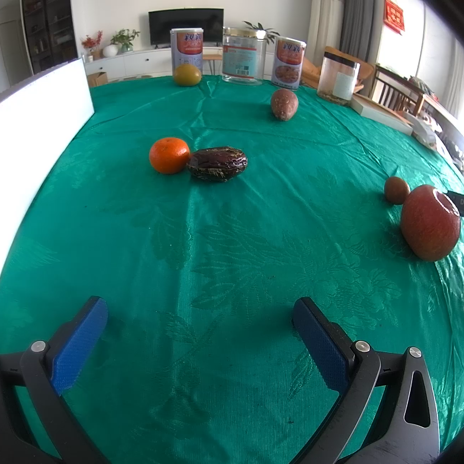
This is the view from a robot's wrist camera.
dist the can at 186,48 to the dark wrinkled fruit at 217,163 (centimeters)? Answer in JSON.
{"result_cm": 31.4}
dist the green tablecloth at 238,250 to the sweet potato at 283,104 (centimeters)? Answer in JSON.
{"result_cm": 20.3}
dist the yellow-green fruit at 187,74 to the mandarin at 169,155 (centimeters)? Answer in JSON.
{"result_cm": 25.3}
